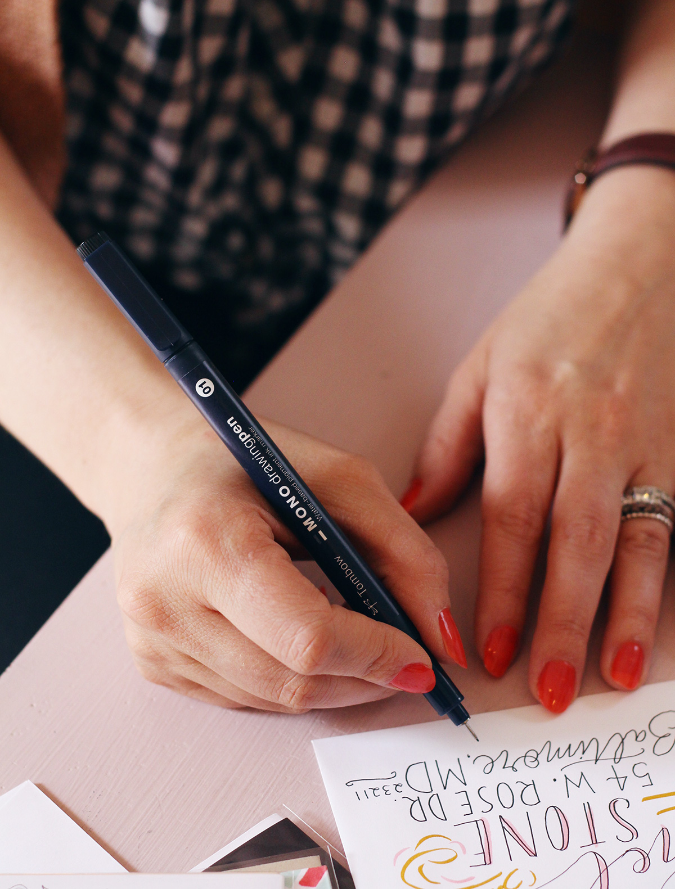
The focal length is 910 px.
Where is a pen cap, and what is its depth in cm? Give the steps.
Position in the image: (133, 296)
Edge pixels: (88, 239), (177, 350)
Apparent span = sqrt((177 - 88)^2 + (350 - 239)^2) = 142 px
Real span: about 3.1 cm
Distance = focal length * real span / apparent span = 910 * 3.1 / 142 = 19.9 cm
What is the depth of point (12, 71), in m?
0.29
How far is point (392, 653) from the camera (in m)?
0.20
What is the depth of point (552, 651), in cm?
21.5
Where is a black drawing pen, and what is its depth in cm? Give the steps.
Position in the image: (259, 452)
Edge pixels: (91, 239), (472, 734)
Apparent span = sqrt((472 - 91)^2 + (734 - 239)^2) = 625 px
Real span: about 13.6 cm
Distance = focal length * real span / apparent span = 910 * 13.6 / 625 = 19.8 cm
